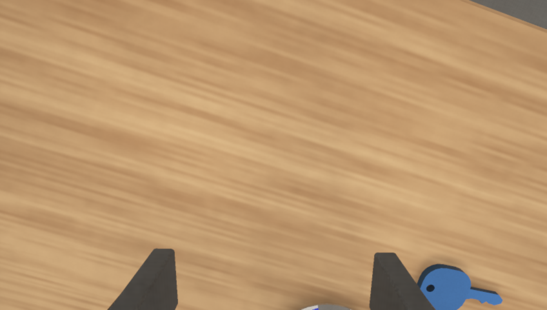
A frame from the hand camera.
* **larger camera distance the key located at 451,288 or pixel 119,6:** the key located at 451,288
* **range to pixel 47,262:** 0.14 metres
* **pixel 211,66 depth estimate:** 0.12 metres
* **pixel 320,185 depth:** 0.13 metres
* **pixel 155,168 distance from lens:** 0.13 metres
